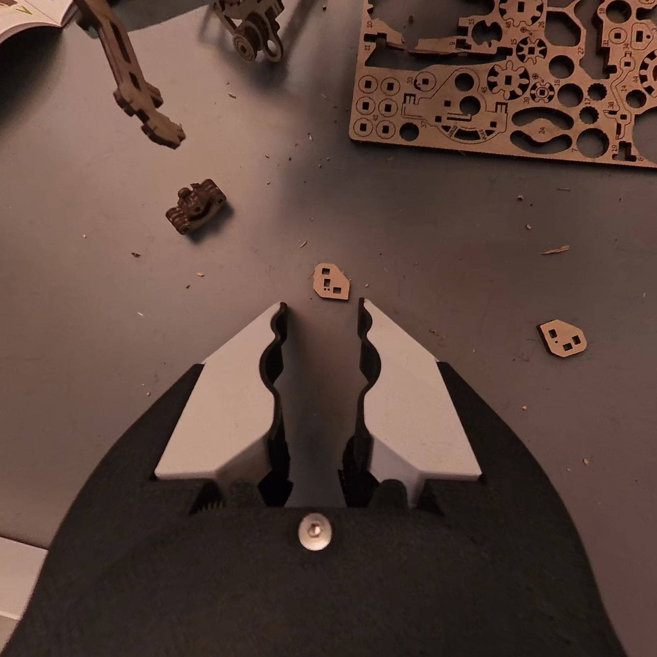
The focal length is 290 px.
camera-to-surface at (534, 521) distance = 0.06 m
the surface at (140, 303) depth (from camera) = 0.16 m
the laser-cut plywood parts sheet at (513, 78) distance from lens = 0.16 m
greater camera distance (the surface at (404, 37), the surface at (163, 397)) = the surface at (404, 37)
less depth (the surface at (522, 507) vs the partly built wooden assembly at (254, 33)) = the surface at (522, 507)
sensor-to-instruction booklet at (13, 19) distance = 0.16 m
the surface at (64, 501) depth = 0.15 m
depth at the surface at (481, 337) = 0.15 m
